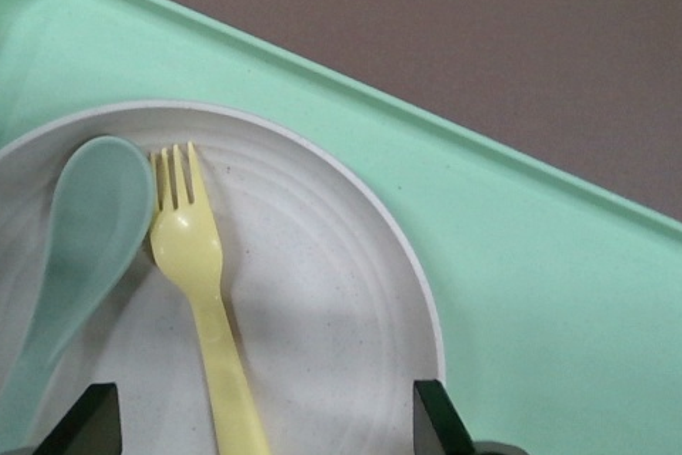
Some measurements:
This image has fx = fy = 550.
**To get the tool pointing straight at the tray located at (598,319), which way do I go and by how much? A rough figure will do. Use a full sentence.**
For a straight-on approach to the tray, shift the end effector 130 mm to the right and 4 mm up.

**Would you say the plate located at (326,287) is left or right of the gripper? Use a full sentence.**
The plate lies to the gripper's right.

**the move, not forward, that aims the claw at the fork? A rough figure will do. Use a full sentence.**
In the wrist camera view, aligning the jaws with the fork takes a move of 32 mm to the left and 41 mm up.

**If the hand keeps moving straight where it points, how far until the fingertips are level with the plate? A rough figure will do. Use a full sentence.**
Along where the gripper points, the separation between its tips and the plate is 54 mm.

**What's the hand-relative offset to the spoon? A rough figure will do. Use a full sentence.**
From the current fingertip position, the spoon is reached by moving 61 mm to the left, 53 mm up and 40 mm forward.

**Up or down, going by the wrist camera, to point the end effector at the plate? Use a full sentence.**
In the camera picture, the jaws need to travel toward the plate by going up.

